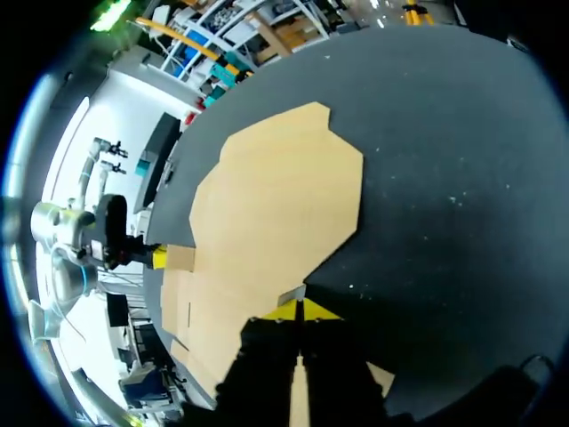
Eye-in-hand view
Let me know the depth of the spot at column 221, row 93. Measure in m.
Approximately 2.018 m
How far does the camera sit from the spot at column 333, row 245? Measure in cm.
Approximately 12.9 cm
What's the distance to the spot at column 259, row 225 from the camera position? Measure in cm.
Approximately 17.8 cm
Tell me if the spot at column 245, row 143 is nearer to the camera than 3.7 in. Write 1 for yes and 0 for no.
0
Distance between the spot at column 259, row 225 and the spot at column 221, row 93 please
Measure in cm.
Approximately 288.6 cm
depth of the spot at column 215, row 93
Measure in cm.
Approximately 195.5 cm
